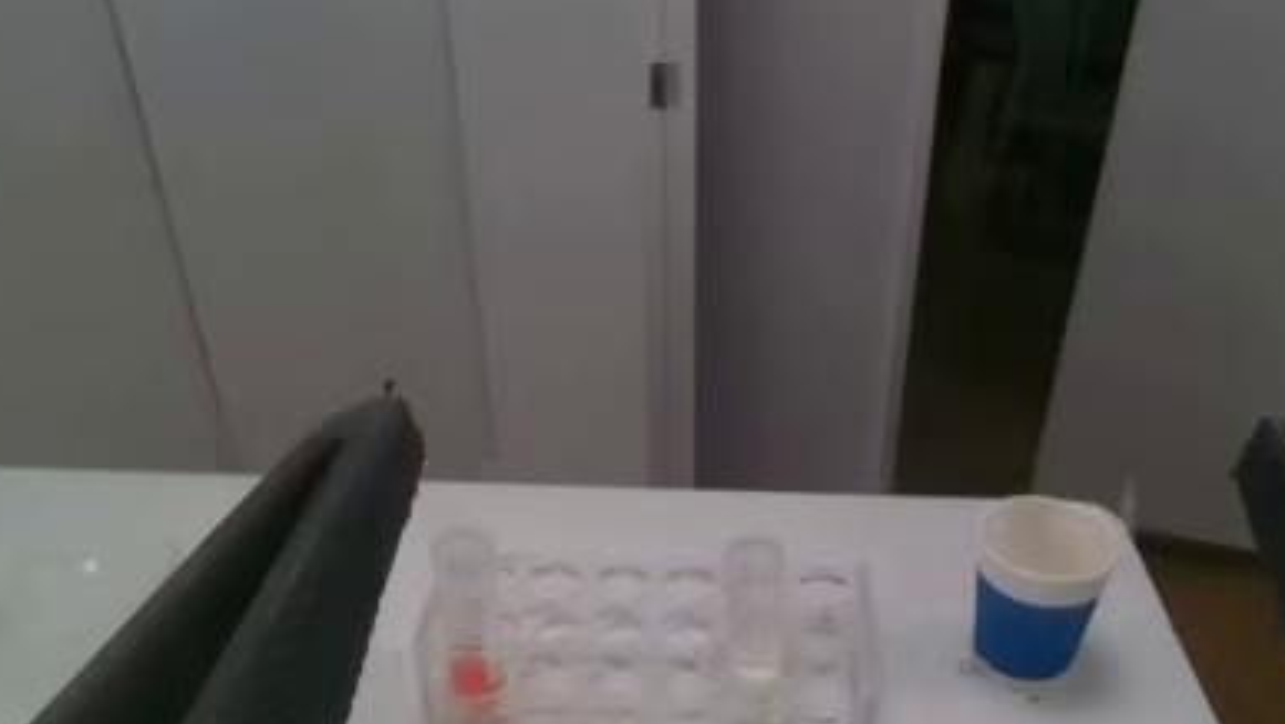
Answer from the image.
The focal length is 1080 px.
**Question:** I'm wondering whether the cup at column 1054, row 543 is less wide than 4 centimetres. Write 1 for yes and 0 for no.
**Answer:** 0

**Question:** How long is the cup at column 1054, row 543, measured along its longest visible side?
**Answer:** About 10.1 centimetres.

